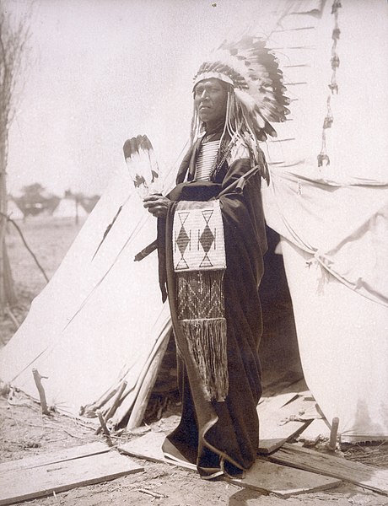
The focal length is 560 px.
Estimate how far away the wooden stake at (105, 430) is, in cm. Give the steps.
Edges: (97, 411), (111, 446)
Actual size ≈ 21.4 cm
Size in the image = √((111 - 97)² + (446 - 411)²) = 38 px
Depth = focal length · actual size / size in the image = 560 · 21.4 / 38 = 315.4 cm
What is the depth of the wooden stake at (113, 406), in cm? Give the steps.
Edges: (123, 380), (104, 434)
Actual size ≈ 33.5 cm
Size in the image = √((123 - 104)² + (434 - 380)²) = 57 px
Depth = focal length · actual size / size in the image = 560 · 33.5 / 57 = 329.1 cm
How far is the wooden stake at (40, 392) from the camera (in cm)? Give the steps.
Edges: (36, 369), (48, 415)
Actual size ≈ 27.4 cm
Size in the image = √((48 - 36)² + (415 - 369)²) = 48 px
Depth = focal length · actual size / size in the image = 560 · 27.4 / 48 = 319.7 cm
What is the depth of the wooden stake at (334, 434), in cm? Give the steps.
Edges: (335, 417), (331, 451)
Actual size ≈ 18.8 cm
Size in the image = √((335 - 331)² + (451 - 417)²) = 34 px
Depth = focal length · actual size / size in the image = 560 · 18.8 / 34 = 309.6 cm
